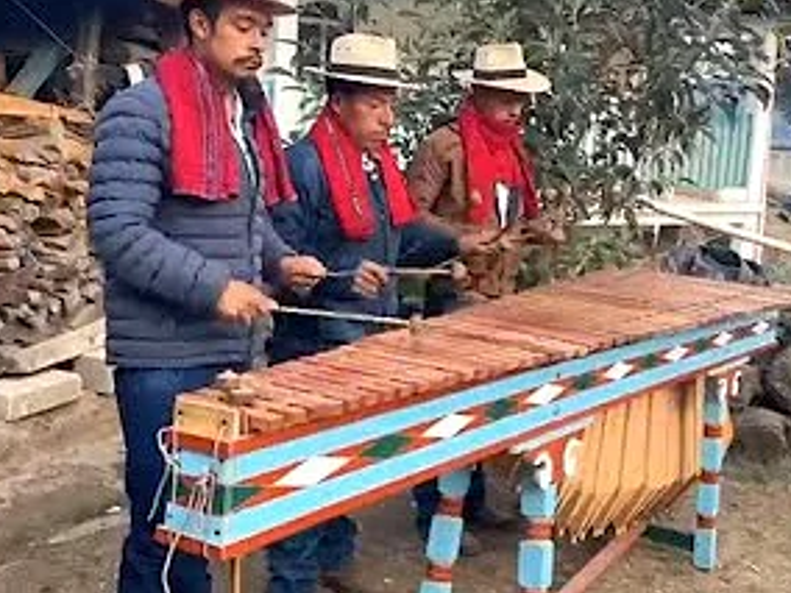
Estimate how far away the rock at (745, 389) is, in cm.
609.0
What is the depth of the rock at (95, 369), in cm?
611.3
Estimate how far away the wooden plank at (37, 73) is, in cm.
604.7
